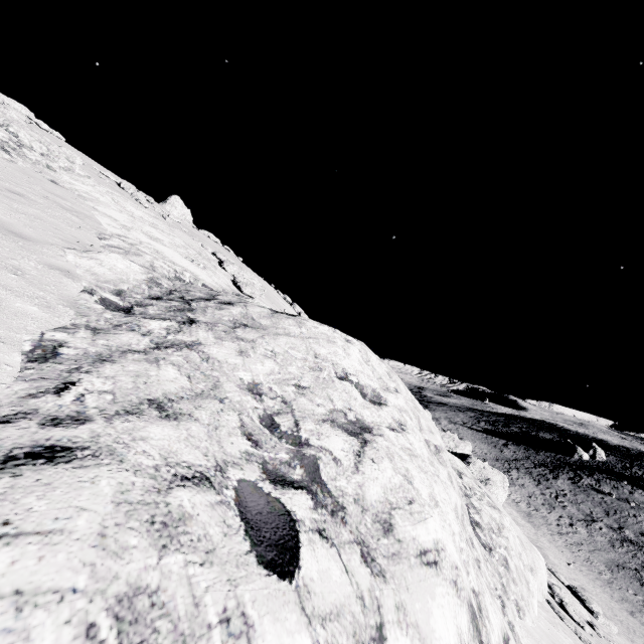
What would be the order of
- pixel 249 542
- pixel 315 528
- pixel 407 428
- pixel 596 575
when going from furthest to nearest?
pixel 596 575 > pixel 407 428 > pixel 315 528 > pixel 249 542

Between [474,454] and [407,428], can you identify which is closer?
[407,428]

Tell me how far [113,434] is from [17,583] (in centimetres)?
127

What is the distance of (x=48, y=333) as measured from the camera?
3.95 metres

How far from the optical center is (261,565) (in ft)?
8.71

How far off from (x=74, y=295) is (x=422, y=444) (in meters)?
6.74

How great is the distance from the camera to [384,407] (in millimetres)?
6504

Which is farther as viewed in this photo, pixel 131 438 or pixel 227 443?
pixel 227 443

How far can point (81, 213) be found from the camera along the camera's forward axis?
9.55 m

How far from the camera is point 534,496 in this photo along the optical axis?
3888 cm

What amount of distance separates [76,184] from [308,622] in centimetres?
1562

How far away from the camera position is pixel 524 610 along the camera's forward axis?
727cm

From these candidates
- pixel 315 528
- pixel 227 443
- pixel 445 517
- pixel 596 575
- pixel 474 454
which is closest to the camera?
pixel 315 528

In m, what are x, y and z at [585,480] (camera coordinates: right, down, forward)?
(37.44, 22.55, 45.81)

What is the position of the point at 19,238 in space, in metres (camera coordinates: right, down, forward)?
(-5.32, -1.46, 5.66)

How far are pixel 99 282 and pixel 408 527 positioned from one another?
648 cm

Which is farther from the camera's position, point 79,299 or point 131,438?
point 79,299

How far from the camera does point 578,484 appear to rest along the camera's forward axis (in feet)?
146

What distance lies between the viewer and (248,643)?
2150 millimetres

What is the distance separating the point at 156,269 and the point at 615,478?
65.4 m

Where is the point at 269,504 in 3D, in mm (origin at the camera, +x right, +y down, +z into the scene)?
(-549, 1897, 3344)

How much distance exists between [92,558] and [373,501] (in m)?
3.28

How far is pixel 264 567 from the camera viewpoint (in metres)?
2.65
